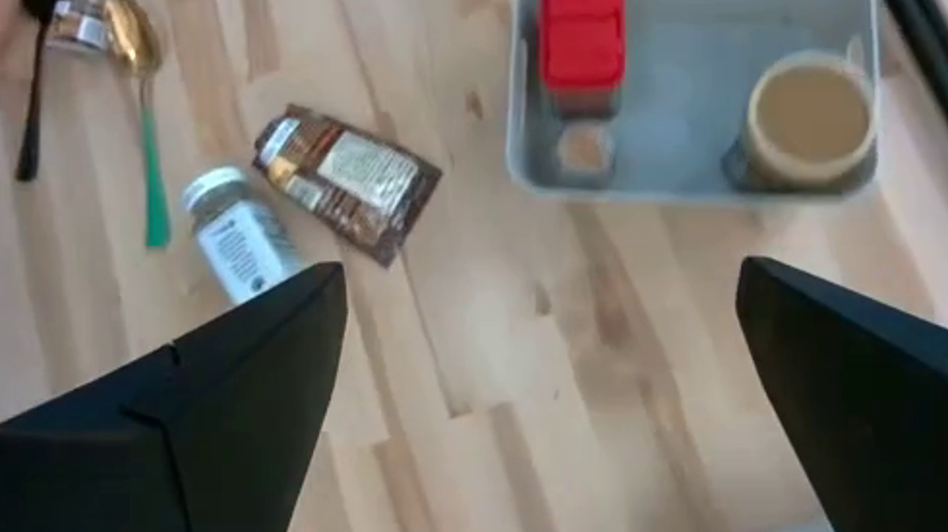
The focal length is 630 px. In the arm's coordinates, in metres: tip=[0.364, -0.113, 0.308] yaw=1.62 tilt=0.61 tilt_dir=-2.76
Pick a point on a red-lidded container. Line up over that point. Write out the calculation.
Red-lidded container: pixel (581, 31)
Spot straight below the gripper: (622, 312)
Gap right in the picture: about -0.013 m
Gap up in the picture: about 0.154 m
Picture right, in the arm's axes = (cos(yaw), sin(yaw)) = (cos(1.62), sin(1.62)) = (-0.049, 0.999)
Picture up, in the arm's axes = (-sin(yaw), cos(yaw)) = (-0.999, -0.049)
Move = gap right * picture right + gap up * picture up = -0.013 * (-0.049, 0.999) + 0.154 * (-0.999, -0.049) = (-0.153, -0.021) m
New position = tip + move = (0.364, -0.113) + (-0.153, -0.021) = (0.211, -0.134) m
Distance to move = sqrt((-0.153)^2 + (-0.021)^2) = 0.154 m
Lined up to begin with (within 0.02 m)? 0.154 >= 0.02, so no
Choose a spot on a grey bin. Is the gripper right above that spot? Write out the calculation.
Grey bin: pixel (705, 161)
Spot straight below the gripper: (622, 312)
Gap right in the picture: about 0.058 m
Gap up in the picture: about 0.097 m
Picture right, in the arm's axes = (cos(yaw), sin(yaw)) = (cos(1.62), sin(1.62)) = (-0.049, 0.999)
Picture up, in the arm's axes = (-sin(yaw), cos(yaw)) = (-0.999, -0.049)
Move = gap right * picture right + gap up * picture up = 0.058 * (-0.049, 0.999) + 0.097 * (-0.999, -0.049) = (-0.100, 0.053) m
New position = tip + move = (0.364, -0.113) + (-0.100, 0.053) = (0.264, -0.060) m
Distance to move = sqrt((-0.100)^2 + 0.053^2) = 0.113 m
Lined up (within 0.02 m)? 0.113 >= 0.02, so no
